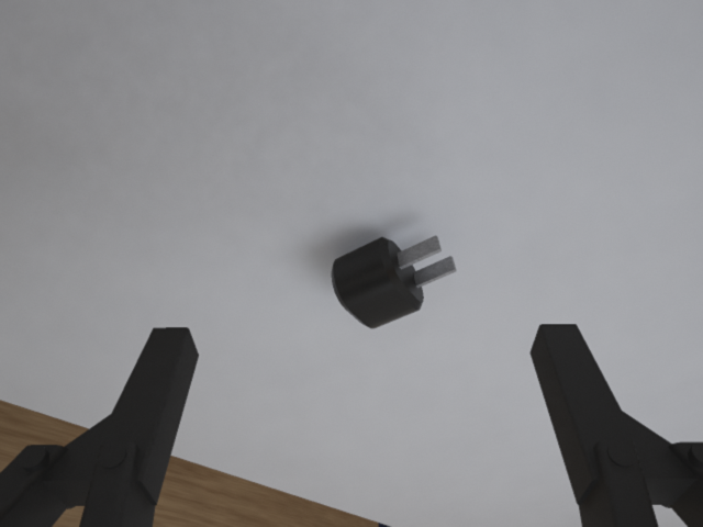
Looking from the camera, how much further away is point column 673, row 233 than the plug at column 386, row 279 (millimeters)? Roughly is fine. Answer in JSON.
Answer:
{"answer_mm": 27}
If you measured from the camera, would point column 471, row 94 or point column 515, row 334 be closer? Answer in JSON.
Answer:
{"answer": "point column 471, row 94"}
depth from camera for point column 308, row 179
[millimeters] Roughly is fine. Answer in JSON.
Answer:
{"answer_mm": 158}
